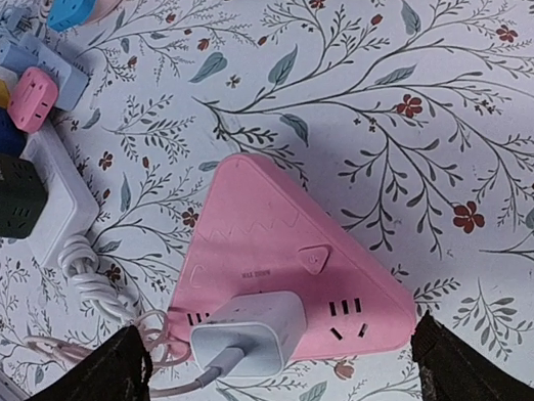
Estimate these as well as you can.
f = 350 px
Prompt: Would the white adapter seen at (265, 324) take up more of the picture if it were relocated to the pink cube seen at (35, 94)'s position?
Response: No

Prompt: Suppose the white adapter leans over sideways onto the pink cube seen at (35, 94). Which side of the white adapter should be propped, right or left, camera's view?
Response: Left

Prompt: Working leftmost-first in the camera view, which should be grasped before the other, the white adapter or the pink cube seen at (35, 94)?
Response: The pink cube

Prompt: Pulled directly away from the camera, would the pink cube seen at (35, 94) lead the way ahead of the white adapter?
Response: Yes

